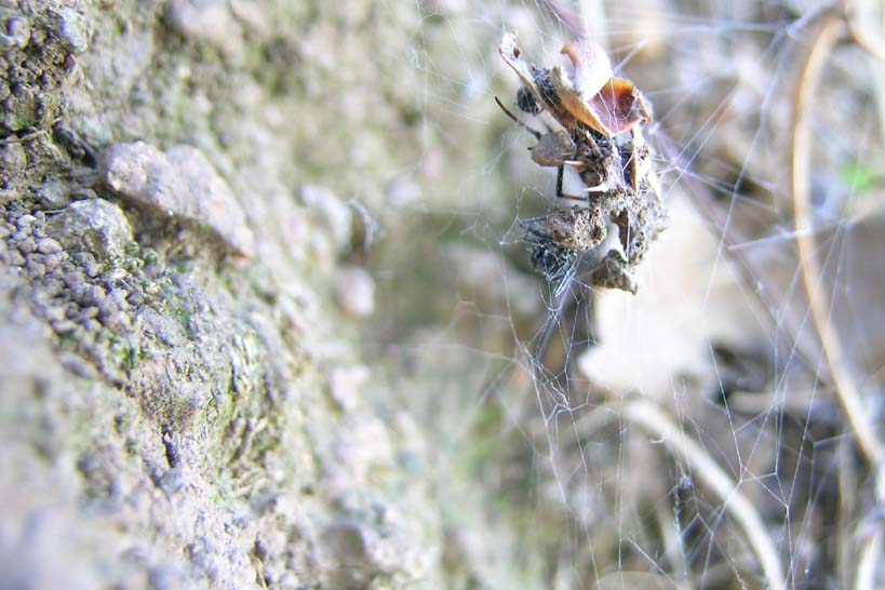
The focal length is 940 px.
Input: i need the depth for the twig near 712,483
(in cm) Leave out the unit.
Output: 9.8
